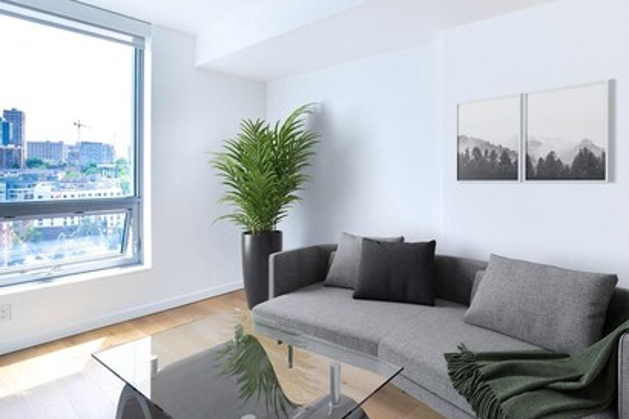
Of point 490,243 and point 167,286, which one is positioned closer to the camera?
point 490,243

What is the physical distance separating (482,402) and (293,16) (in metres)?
2.90

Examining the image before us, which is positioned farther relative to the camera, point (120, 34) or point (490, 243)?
point (120, 34)

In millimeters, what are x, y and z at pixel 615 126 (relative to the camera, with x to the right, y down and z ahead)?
(1806, -495, 2239)

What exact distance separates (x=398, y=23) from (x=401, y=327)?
218 centimetres

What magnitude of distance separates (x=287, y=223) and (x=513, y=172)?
8.78 ft

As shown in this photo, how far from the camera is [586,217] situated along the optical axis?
7.79 ft

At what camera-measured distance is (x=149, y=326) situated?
380 centimetres

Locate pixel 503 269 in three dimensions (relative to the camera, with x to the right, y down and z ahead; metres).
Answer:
(1.13, 0.35, 2.31)

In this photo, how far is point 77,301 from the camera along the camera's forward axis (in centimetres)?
367

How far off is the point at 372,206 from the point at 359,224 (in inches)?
9.3

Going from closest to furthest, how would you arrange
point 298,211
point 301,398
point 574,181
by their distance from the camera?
point 301,398 < point 574,181 < point 298,211

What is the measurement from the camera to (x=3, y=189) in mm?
3419

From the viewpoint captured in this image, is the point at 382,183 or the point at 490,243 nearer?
the point at 490,243

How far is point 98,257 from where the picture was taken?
400 cm

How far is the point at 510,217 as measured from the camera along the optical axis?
2.74m

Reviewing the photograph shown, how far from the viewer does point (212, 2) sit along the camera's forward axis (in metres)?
3.46

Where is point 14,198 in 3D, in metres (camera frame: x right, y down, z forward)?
(-2.35, -0.09, 3.47)

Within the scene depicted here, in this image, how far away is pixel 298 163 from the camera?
4193 mm

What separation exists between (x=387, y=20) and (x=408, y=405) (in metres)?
2.61

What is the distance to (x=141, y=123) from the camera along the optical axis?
4.13 meters

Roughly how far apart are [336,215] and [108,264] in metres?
2.22

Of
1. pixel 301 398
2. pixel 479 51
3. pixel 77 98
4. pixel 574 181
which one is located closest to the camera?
pixel 301 398
